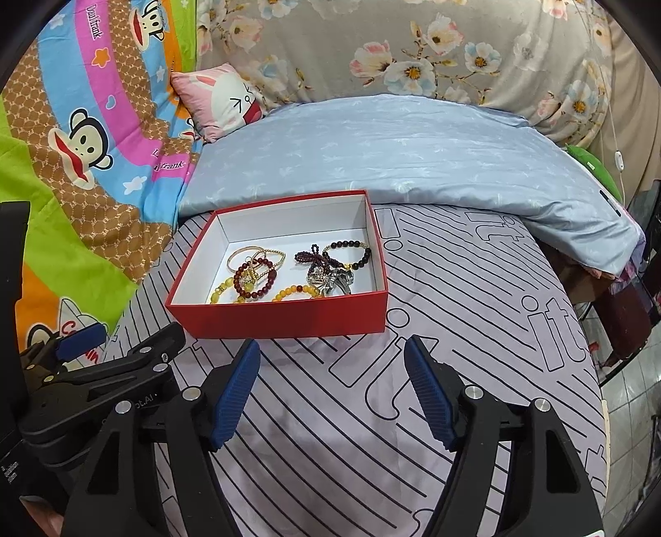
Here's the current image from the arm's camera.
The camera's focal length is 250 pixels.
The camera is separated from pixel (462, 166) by 17.4 inches.
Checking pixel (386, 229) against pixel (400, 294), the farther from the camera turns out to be pixel (386, 229).
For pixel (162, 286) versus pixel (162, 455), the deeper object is pixel (162, 286).
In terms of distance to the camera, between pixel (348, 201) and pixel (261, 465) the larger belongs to pixel (348, 201).
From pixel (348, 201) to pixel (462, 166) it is 11.4 inches.
